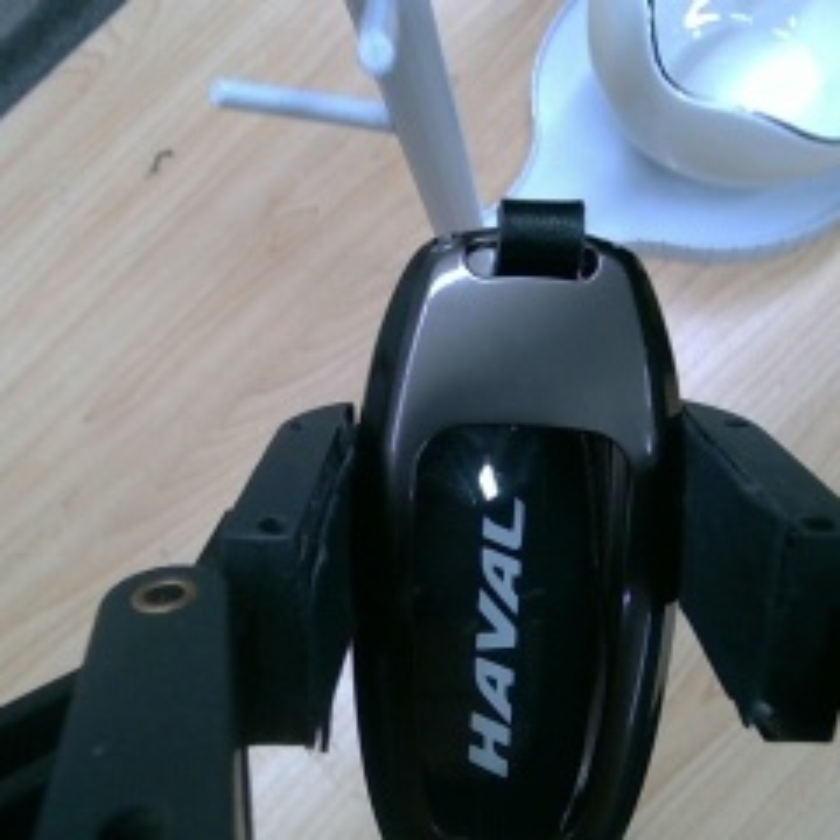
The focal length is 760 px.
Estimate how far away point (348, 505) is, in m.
0.096
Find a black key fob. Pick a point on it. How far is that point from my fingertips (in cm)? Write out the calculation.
Where the fingertips would meet: at (499, 470), depth ≈ 11.4 cm
Black key fob: at (519, 477), depth ≈ 9.3 cm
Forward = object depth - fingertip depth = 9.3 - 11.4 = -2.1 cm
Right of the fingertips ≈ 0.1 cm
Down from the fingertips ≈ 0.0 cm
Straight-line distance = √(forward² + right² + down²) = √((-2.1)² + 0.1² + 0.0²) = 2.1 cm
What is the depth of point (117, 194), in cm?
40.2
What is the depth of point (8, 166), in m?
0.418
